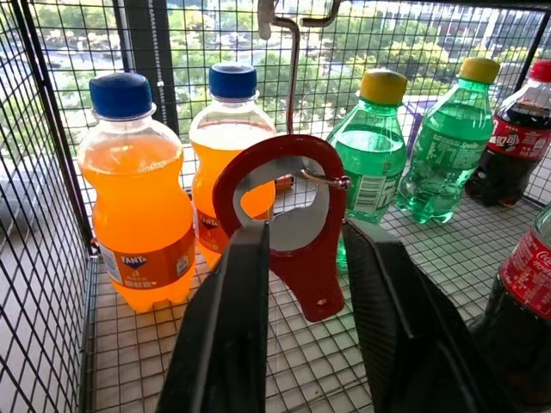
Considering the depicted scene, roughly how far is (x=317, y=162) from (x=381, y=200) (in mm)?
163

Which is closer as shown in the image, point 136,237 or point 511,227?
point 136,237

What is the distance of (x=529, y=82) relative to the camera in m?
0.353

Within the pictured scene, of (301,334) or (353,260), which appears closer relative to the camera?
(353,260)

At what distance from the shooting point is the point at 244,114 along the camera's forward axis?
0.220 m

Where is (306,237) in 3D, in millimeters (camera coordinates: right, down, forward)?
(10, 10, 118)

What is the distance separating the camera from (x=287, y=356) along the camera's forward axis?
0.753ft

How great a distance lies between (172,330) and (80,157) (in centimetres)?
13.2

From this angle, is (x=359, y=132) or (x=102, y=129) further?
(x=359, y=132)

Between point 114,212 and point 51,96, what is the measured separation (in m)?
0.098

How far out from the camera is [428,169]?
33.6 centimetres

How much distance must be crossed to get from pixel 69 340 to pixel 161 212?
0.109 meters

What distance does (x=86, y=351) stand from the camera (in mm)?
219

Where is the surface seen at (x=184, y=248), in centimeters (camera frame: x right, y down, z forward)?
(-6.3, 2.8, 23.1)

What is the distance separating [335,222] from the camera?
115mm

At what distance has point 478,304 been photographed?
0.277 m

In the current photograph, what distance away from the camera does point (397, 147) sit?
243 mm

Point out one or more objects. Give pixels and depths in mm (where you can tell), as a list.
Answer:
- wire hook (292, 90)
- red bottle opener (288, 219): 121 mm
- orange soda bottles (137, 207): 197 mm
